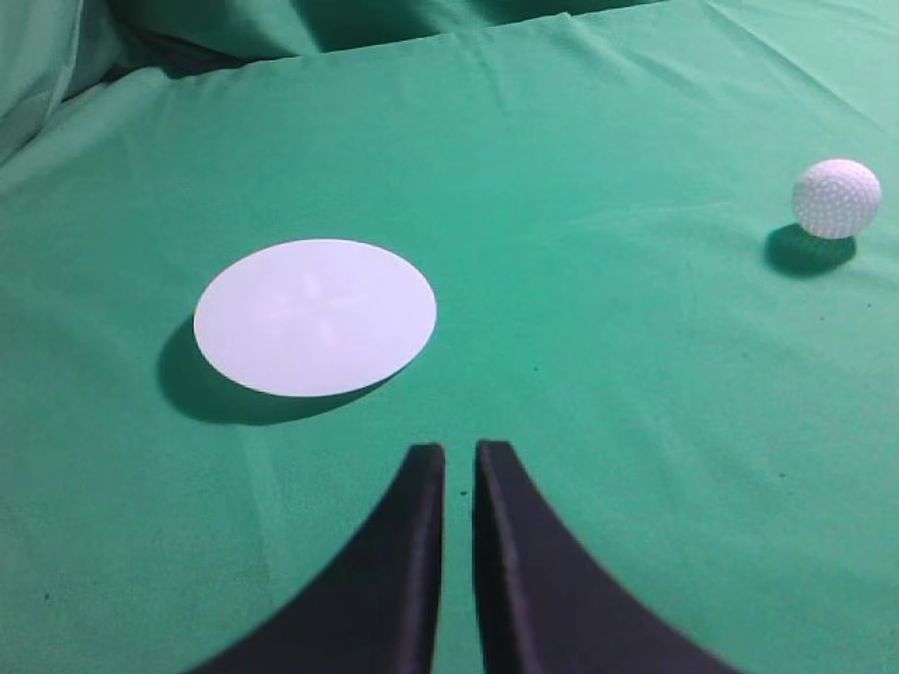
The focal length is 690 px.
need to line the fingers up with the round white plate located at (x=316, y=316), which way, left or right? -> Confirmed: left.
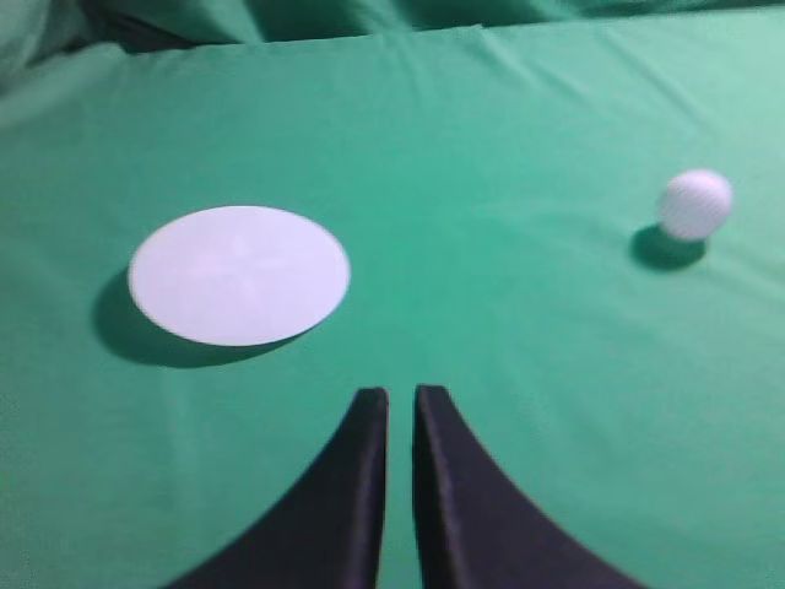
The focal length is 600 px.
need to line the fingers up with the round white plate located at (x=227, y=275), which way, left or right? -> Confirmed: left.
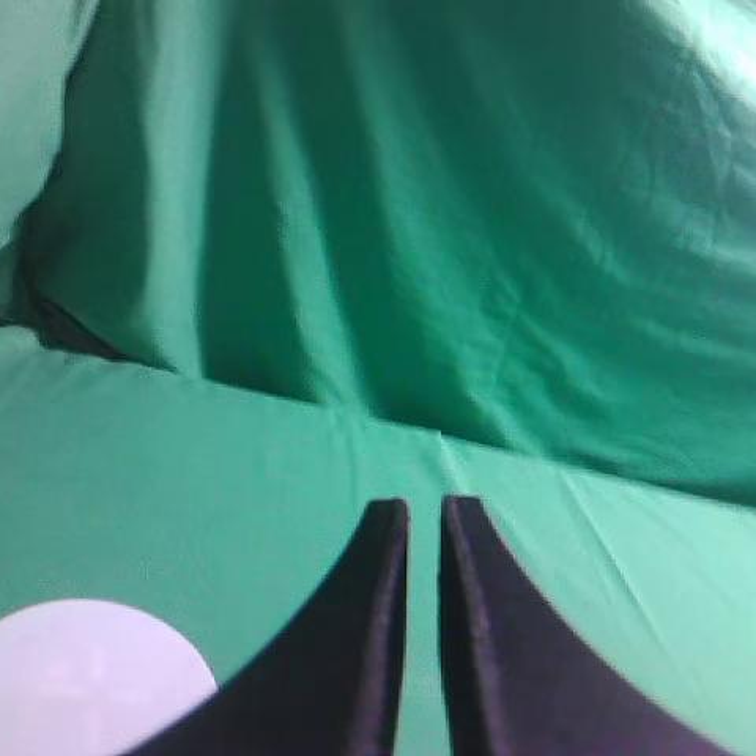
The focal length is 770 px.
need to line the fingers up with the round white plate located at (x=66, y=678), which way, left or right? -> Confirmed: left.
